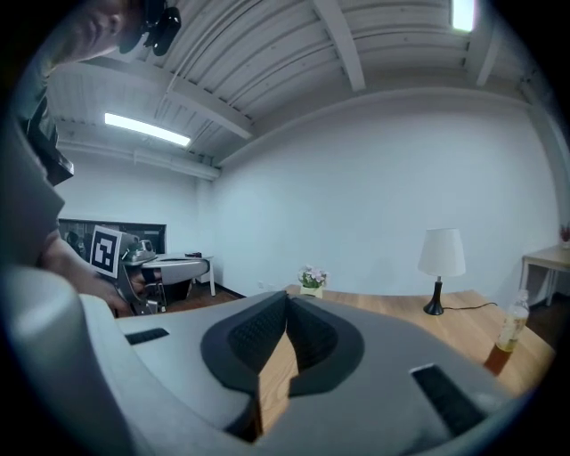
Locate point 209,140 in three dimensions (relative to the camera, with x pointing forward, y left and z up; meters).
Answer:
(2.154, 1.460, 1.674)

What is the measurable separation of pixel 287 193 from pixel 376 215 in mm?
1020

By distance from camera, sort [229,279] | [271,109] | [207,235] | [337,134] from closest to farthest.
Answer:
[337,134]
[271,109]
[229,279]
[207,235]

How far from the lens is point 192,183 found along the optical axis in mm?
2700

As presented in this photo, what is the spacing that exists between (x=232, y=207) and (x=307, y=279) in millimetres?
2001

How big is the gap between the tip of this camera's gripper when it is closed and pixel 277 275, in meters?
1.70

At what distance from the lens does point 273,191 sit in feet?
5.75

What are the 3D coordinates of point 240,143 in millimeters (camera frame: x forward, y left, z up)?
(2013, 748, 1400)

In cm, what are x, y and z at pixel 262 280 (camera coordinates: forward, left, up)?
(183.9, 32.8, -76.2)

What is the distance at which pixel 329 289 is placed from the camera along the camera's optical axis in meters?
1.33

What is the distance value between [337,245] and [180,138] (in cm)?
226.7

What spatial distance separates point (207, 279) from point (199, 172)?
2181 millimetres

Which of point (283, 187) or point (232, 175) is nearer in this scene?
point (283, 187)

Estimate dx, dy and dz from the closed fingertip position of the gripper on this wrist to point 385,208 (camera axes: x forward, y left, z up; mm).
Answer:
(960, -919, 217)

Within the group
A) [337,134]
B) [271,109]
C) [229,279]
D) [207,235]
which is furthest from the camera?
[207,235]

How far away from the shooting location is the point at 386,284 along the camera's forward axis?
1.04 metres

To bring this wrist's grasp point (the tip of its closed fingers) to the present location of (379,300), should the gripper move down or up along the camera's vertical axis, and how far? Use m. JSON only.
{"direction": "down", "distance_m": 0.326}

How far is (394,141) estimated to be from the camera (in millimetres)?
968

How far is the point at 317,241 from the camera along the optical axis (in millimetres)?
1424

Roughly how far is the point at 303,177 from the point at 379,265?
1231 millimetres

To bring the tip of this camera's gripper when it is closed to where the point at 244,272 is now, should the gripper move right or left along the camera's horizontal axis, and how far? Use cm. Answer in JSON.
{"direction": "left", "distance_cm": 64.4}

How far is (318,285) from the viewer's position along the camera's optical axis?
0.66m

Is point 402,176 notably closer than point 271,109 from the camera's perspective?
Yes

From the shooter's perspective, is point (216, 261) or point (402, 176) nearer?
point (402, 176)

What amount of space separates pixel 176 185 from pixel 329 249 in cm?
322.9

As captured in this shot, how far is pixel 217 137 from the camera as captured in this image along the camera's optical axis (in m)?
2.11

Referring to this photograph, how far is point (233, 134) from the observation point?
2.08 meters
